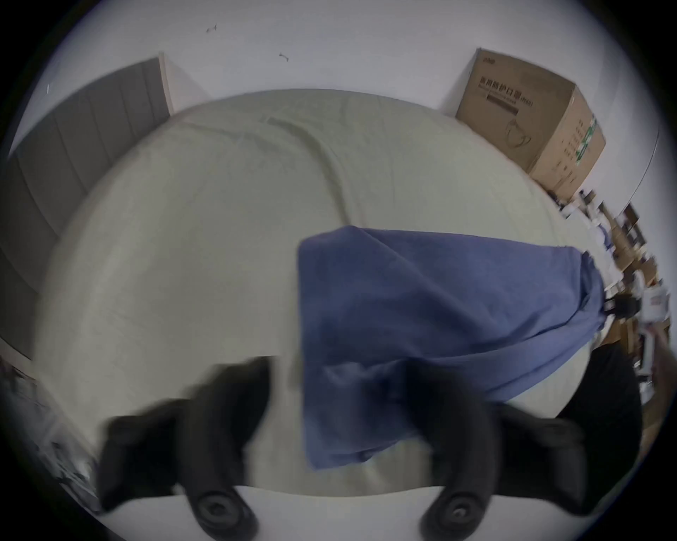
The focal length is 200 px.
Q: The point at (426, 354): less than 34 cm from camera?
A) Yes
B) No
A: A
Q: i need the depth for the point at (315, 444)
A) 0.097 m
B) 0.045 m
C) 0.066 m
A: A
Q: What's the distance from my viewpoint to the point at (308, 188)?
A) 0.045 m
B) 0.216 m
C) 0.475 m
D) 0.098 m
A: B
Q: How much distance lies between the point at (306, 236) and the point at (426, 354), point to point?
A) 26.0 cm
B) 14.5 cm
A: B
